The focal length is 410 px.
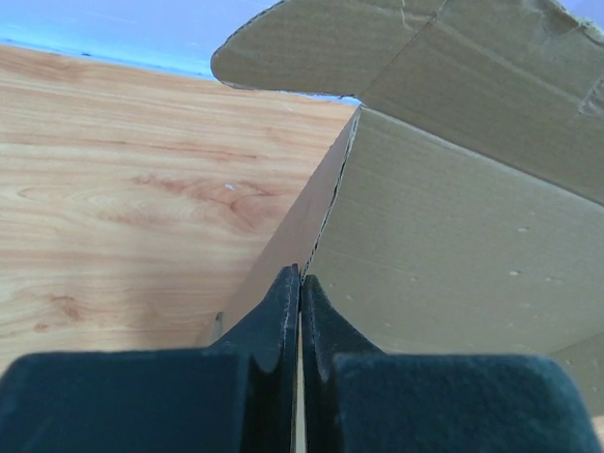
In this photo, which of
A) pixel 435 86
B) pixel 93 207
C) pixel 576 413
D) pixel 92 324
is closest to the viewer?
pixel 576 413

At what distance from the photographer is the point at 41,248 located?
0.979 feet

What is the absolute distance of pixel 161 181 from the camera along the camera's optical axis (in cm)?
36.2

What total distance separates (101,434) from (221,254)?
0.331m

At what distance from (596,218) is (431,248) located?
77mm

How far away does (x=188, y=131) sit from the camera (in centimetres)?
39.7

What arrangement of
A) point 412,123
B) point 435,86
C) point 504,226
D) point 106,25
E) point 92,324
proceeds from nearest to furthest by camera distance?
1. point 435,86
2. point 412,123
3. point 504,226
4. point 92,324
5. point 106,25

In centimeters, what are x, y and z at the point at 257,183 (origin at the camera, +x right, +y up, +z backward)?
(-4.4, 4.2, -40.5)

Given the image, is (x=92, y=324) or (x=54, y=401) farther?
(x=92, y=324)

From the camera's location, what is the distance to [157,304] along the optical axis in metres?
0.316

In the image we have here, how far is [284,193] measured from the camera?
0.414m

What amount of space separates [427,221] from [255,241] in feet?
0.689

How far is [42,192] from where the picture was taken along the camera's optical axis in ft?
1.037

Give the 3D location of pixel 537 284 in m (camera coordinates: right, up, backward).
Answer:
(0.140, -0.035, -0.238)

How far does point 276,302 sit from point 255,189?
30.0 centimetres

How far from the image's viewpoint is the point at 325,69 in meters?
0.110

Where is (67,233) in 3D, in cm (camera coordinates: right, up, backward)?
(-18.1, -0.6, -31.0)

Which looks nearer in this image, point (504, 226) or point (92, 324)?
point (504, 226)

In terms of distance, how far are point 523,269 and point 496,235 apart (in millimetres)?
41

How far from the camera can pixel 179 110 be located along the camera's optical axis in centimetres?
40.4

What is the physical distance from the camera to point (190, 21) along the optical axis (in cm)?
39.2

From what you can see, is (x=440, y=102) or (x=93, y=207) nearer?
(x=440, y=102)

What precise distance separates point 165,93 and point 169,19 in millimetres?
69
